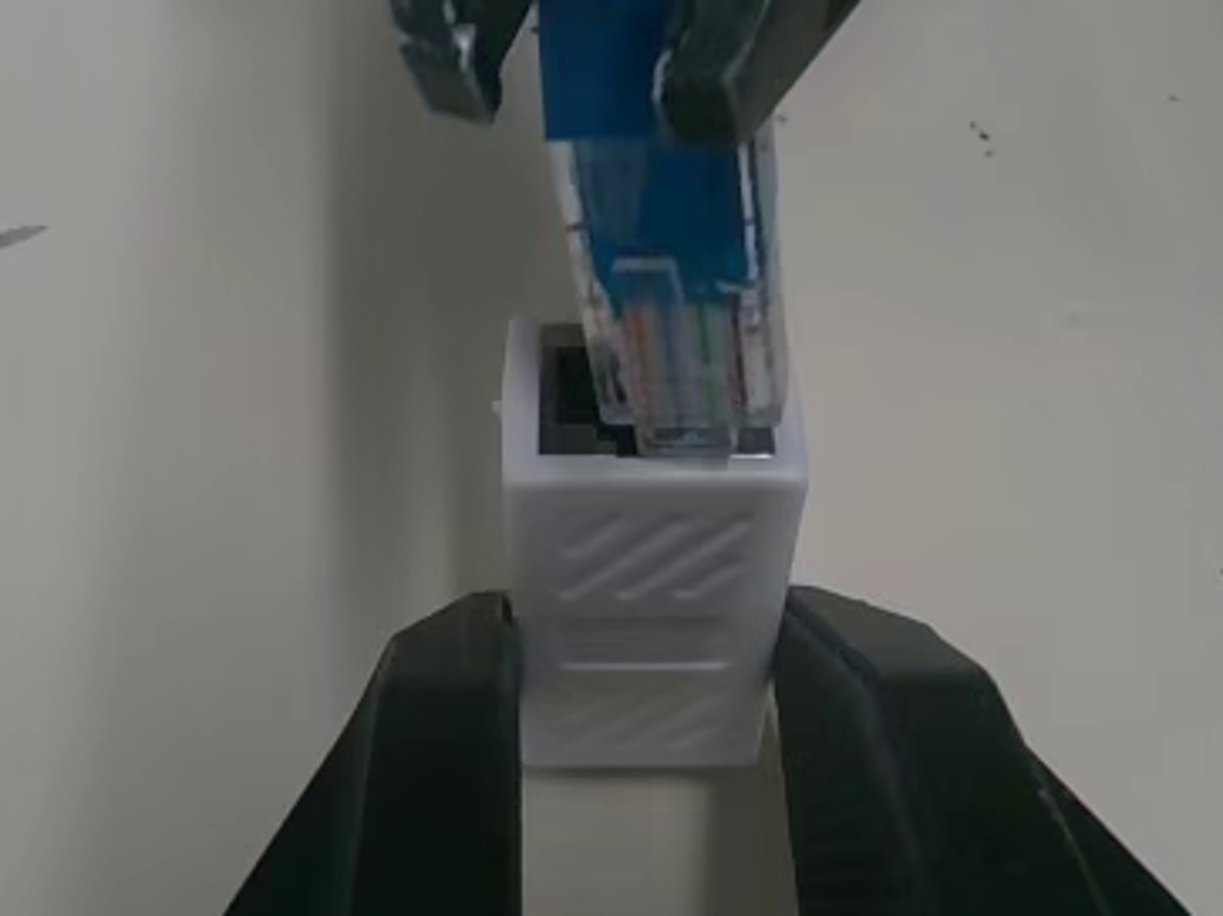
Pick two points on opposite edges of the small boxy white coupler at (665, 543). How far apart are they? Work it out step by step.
True size ~ 1.9 cm
Edges: (510, 543), (793, 543)
Size in pixels = 793 - 510 = 283 px
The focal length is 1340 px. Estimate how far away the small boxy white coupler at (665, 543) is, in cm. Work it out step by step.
Distance from the camera = focal length * true size / size in pixels = 1340 * 1.9 / 283 = 9.0 cm
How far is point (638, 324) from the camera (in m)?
0.077
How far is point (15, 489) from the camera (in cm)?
12.2
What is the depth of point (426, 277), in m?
0.133
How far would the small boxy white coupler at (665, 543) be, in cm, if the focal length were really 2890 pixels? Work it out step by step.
Distance from the camera = focal length * true size / size in pixels = 2890 * 1.9 / 283 = 19.4 cm
